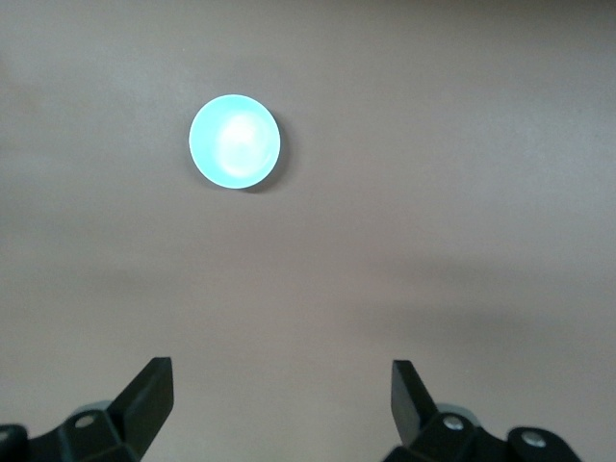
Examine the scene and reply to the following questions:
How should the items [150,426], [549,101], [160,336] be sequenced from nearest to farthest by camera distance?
[150,426] < [549,101] < [160,336]

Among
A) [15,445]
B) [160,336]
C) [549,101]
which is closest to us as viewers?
[15,445]

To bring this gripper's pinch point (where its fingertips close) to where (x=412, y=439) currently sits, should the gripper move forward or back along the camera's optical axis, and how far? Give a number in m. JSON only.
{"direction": "back", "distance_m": 0.047}

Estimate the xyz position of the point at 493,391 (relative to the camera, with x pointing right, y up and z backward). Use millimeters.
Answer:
(278, -242, -562)

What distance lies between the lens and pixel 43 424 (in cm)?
61.0

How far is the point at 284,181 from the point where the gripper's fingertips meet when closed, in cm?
39.7

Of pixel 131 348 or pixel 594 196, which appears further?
pixel 131 348

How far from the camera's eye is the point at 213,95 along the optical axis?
0.52m

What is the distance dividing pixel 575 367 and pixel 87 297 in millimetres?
751

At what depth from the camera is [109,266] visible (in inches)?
22.23

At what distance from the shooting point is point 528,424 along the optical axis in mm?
565

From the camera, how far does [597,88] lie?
499mm

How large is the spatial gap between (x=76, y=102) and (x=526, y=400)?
0.80 metres

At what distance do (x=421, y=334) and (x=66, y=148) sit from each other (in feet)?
1.94

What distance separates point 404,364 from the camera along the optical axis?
0.462 feet

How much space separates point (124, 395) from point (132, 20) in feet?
1.82

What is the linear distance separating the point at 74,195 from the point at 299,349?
1.342ft

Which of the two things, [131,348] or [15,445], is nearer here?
[15,445]

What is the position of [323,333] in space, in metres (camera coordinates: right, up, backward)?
(0.020, -0.153, -0.563)

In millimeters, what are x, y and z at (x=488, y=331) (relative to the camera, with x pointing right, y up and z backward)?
(265, -148, -551)

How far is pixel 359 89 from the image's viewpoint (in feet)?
1.69

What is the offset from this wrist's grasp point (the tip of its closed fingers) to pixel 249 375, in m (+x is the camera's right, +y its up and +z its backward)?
(-0.084, -0.164, -0.414)

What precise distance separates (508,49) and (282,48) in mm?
306

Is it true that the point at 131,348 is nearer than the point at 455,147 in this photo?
No

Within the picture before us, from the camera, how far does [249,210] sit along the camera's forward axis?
544mm

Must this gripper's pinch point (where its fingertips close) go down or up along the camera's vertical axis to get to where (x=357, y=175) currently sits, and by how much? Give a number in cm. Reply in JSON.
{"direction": "up", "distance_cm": 14.1}

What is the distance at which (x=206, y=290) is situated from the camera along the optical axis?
563 millimetres
